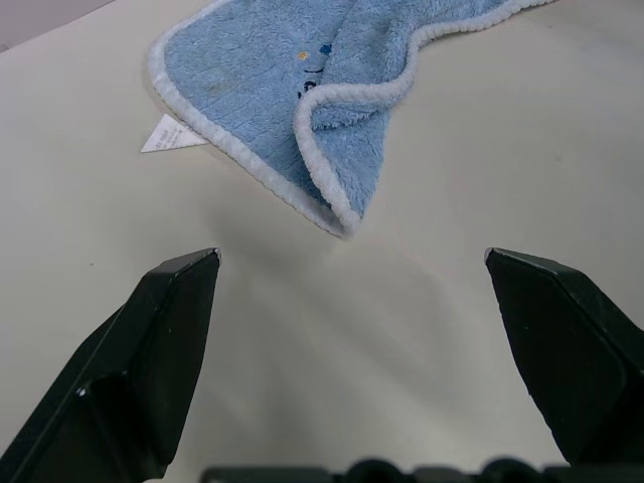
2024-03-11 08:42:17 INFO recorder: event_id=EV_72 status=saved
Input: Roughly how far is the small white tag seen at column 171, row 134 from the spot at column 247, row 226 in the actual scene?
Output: 7.2 cm.
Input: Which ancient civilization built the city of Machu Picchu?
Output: Machu Picchu was built by the Inca in the 15th century.
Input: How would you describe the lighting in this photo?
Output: The lighting is soft and somewhat dim, with faint shadows on the pale surface.
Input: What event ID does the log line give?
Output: EV_72
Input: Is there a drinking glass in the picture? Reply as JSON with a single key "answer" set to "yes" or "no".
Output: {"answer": "no"}
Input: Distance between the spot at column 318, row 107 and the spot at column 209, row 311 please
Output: 12.8 cm.
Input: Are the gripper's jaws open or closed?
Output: Open
